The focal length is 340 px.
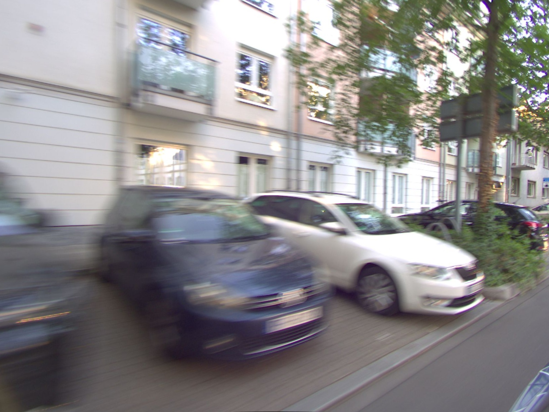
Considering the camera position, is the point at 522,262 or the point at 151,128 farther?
the point at 151,128

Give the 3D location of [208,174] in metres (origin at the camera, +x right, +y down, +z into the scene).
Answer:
(-1.83, -0.84, 9.34)

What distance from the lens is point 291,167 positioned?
11.3 metres

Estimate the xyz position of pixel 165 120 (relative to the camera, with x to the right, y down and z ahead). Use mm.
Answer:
(-2738, -2053, 8508)

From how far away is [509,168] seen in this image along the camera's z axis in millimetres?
26107

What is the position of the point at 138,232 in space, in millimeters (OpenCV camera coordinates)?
(-1550, 287, 3888)

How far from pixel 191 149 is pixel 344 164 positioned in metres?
6.40

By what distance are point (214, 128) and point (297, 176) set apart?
3396 mm

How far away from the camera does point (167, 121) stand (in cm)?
854

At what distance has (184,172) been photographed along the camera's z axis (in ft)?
29.8

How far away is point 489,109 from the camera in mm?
6809

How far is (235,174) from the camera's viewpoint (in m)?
9.92

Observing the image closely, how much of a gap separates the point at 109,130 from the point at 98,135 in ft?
0.84

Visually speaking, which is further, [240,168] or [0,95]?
[240,168]

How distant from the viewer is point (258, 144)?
10.4 m

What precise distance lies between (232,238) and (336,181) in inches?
378

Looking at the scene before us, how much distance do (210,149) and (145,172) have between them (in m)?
1.82

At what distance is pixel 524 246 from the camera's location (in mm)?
6802

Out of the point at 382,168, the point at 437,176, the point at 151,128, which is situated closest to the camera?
the point at 151,128

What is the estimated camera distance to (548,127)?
15.0 metres

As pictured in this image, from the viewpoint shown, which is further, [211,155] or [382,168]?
[382,168]

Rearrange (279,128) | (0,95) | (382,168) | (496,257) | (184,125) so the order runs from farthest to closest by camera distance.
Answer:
(382,168)
(279,128)
(184,125)
(0,95)
(496,257)

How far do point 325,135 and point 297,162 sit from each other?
1803 millimetres
